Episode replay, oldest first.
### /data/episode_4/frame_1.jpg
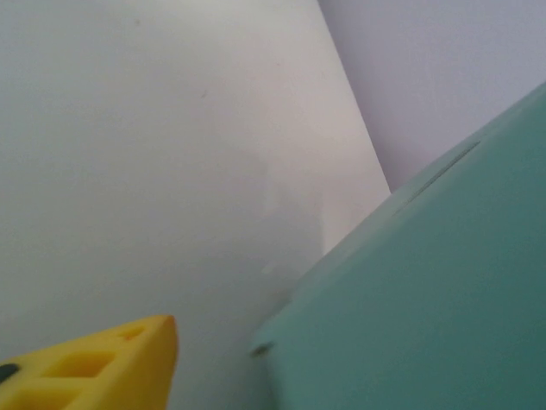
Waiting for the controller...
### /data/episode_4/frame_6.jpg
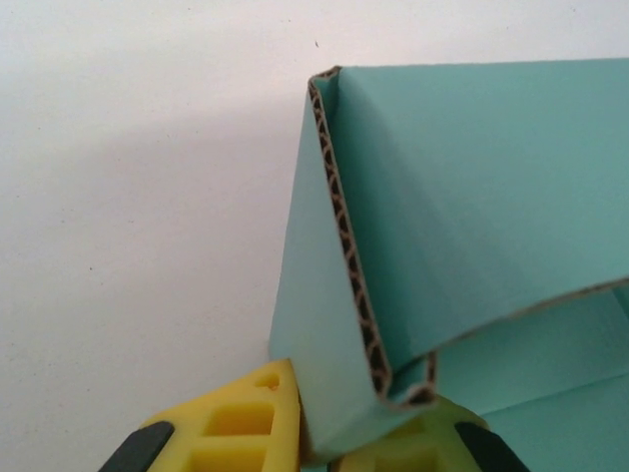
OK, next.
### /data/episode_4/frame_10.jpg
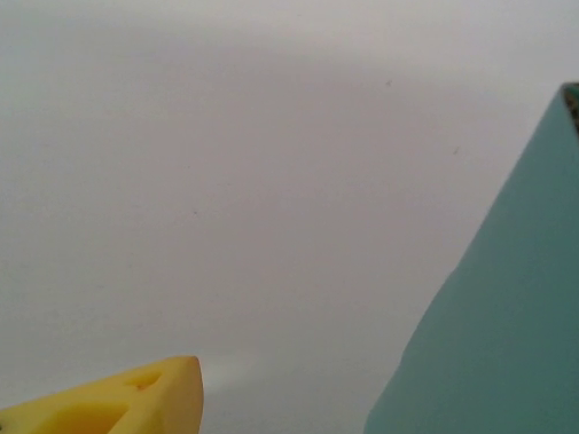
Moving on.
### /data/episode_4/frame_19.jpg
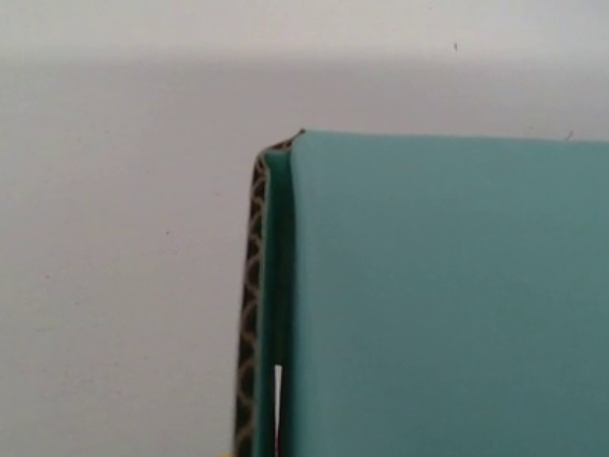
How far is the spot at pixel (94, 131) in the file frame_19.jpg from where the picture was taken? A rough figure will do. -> 19 centimeters
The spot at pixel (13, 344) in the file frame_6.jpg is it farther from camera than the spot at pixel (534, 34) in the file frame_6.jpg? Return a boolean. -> false
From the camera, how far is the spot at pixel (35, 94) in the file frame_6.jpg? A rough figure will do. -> 16 centimeters
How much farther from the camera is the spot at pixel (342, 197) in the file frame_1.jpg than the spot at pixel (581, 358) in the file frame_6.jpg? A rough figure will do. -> 28 centimeters
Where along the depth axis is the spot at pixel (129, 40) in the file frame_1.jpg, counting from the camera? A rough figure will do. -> 20 centimeters
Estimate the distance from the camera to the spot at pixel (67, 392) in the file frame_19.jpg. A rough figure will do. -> 15 centimeters
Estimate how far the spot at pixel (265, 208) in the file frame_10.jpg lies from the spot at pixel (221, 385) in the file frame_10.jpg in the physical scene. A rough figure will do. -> 7 centimeters
